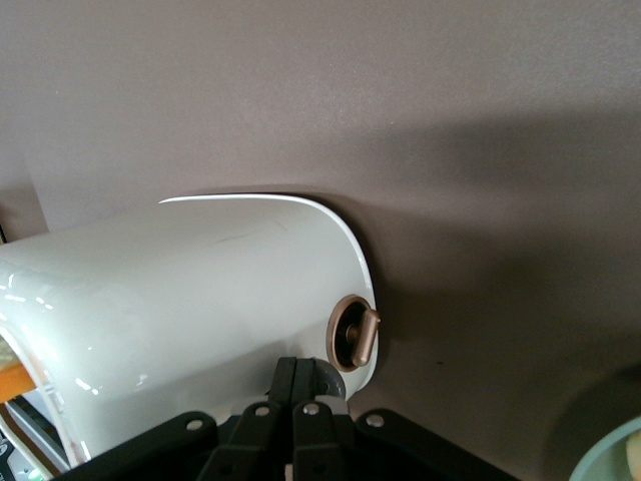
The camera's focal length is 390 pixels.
Depth estimate for the spot at [461, 231], please.
[A] 0.194 m [B] 0.093 m
Answer: A
How far apart, point to point, are the spot at [252, 231] and the spot at [391, 30]?
[A] 0.066 m [B] 0.036 m [C] 0.119 m [D] 0.020 m
Answer: C
Estimate how far from the lens the spot at [252, 231] is.
[A] 0.132 m [B] 0.187 m
Answer: B
Based on this photo, what's the distance between the spot at [439, 288] and the spot at [461, 231]?
[A] 0.016 m [B] 0.052 m [C] 0.035 m [D] 0.024 m
Answer: C
Depth-wise, how much farther is the spot at [54, 21] than the spot at [391, 292]?
[A] 0.322 m [B] 0.152 m
Answer: B
Which one's further back, the spot at [439, 288] or the spot at [47, 39]?
[A] the spot at [439, 288] [B] the spot at [47, 39]
Answer: B
The spot at [391, 292] is how far from the spot at [54, 21]?
[A] 0.219 m [B] 0.426 m
Answer: B
